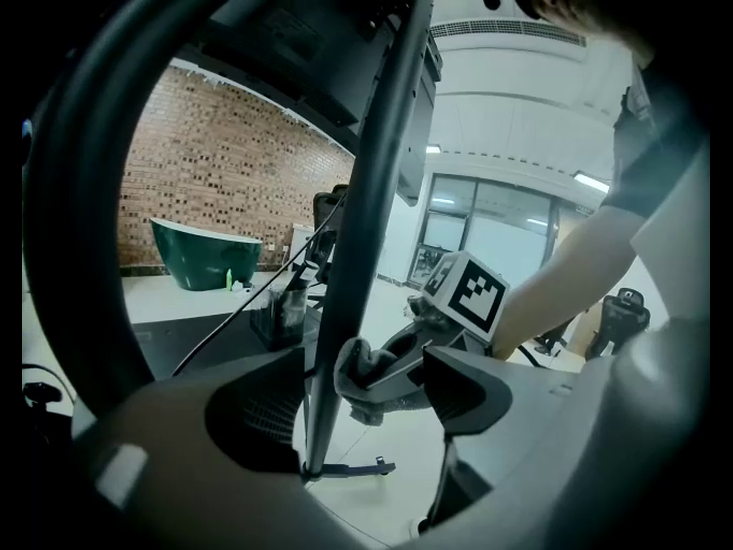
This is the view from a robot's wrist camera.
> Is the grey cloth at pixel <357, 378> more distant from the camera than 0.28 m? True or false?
False.
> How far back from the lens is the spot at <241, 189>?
1.734 m.
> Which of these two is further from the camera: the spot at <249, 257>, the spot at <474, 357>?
The spot at <249, 257>.
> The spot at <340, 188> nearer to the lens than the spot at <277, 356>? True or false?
False.
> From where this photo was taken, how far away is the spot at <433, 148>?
2.165 m.
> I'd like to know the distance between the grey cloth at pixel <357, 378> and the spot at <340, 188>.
1.369 m.
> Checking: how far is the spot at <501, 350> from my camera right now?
0.132 m.
